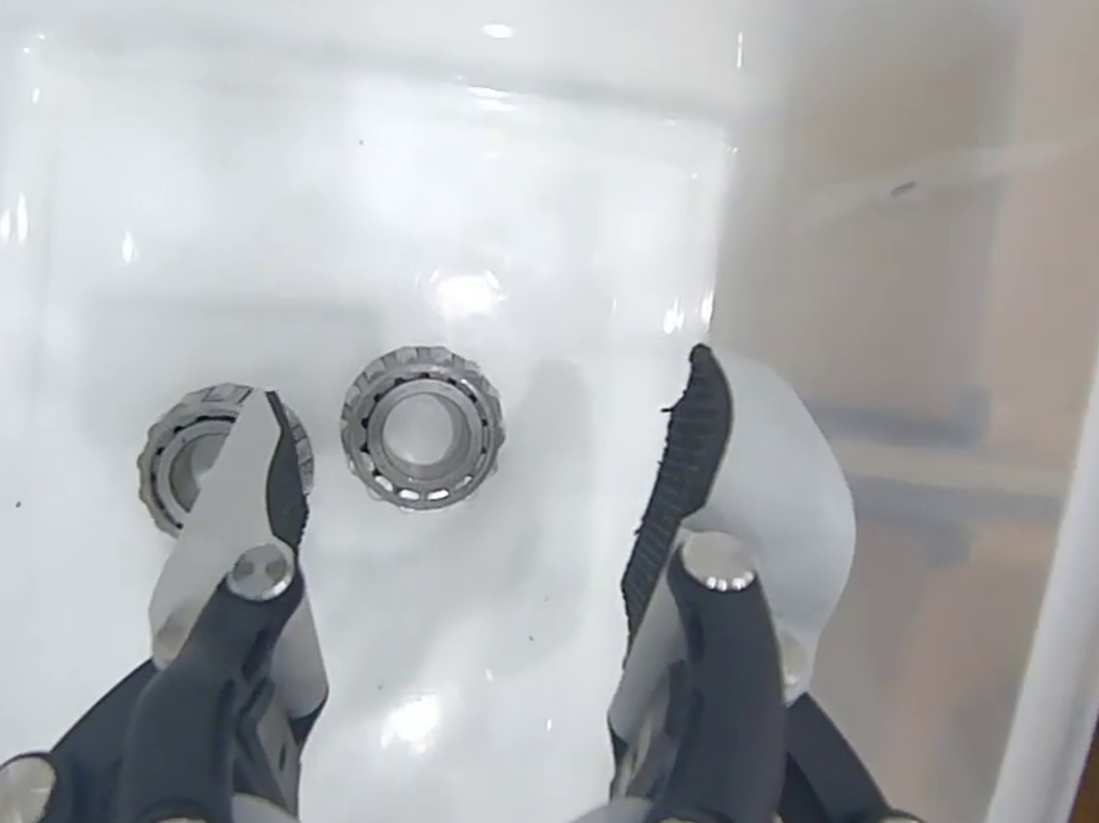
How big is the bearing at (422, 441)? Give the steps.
Actual size ≈ 3.7 cm
Endpoints: (422, 347), (422, 510)
Apparent size = 510 − 347 = 163 px
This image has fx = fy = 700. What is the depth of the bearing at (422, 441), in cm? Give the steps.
Depth = focal length × actual size / apparent size = 700 × 3.7 / 163 = 15.9 cm
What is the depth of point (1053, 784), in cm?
8.3
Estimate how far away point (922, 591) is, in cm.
10.1
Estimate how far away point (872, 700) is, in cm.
10.8
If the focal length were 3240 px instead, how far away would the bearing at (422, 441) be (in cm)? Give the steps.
Depth = focal length × actual size / apparent size = 3240 × 3.7 / 163 = 73.5 cm
